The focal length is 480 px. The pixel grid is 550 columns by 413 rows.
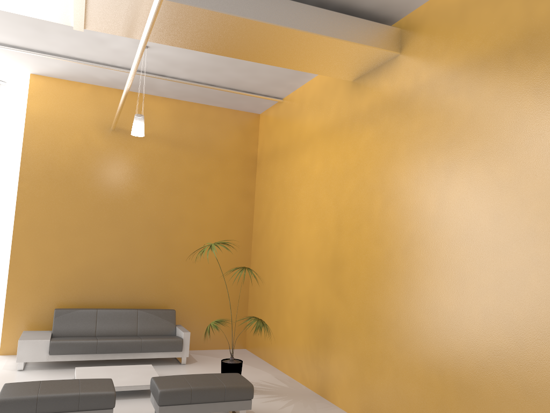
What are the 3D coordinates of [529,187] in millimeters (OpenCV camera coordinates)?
(1936, -145, 3626)

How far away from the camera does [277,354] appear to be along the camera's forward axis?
756 cm

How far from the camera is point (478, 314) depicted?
396cm

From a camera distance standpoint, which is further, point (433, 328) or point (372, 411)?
point (372, 411)

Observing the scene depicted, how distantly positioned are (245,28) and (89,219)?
4717 millimetres

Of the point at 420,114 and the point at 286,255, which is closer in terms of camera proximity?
the point at 420,114

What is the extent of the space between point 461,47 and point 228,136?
5.32 metres

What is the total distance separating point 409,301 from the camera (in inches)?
188

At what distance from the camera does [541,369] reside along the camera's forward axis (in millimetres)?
3397

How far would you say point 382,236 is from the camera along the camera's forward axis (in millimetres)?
5296

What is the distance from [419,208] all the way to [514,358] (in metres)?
1.66

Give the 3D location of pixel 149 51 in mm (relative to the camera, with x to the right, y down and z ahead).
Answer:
(-1743, -2154, 6620)

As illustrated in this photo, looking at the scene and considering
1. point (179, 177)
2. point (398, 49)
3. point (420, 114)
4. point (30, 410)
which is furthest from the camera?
point (179, 177)

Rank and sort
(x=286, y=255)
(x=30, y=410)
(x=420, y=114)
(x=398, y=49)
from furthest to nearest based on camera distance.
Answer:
(x=286, y=255)
(x=398, y=49)
(x=420, y=114)
(x=30, y=410)

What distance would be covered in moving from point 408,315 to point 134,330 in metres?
4.72

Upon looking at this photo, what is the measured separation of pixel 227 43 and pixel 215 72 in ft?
7.16

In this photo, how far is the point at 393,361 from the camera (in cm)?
492

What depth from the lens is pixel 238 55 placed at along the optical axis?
215 inches

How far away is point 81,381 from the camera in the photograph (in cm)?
483

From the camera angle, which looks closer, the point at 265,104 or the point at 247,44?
the point at 247,44

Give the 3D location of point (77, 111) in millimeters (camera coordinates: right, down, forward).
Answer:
(-3337, -1607, 8031)

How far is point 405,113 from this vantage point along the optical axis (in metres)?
5.11

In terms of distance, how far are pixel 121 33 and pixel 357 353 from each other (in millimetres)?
4392
